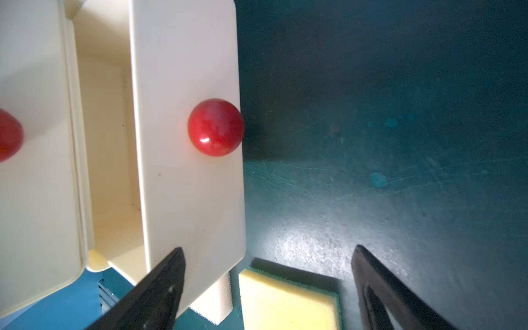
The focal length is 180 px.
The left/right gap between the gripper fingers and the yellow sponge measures 2 cm right.
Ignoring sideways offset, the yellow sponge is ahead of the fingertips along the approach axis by 5 cm.
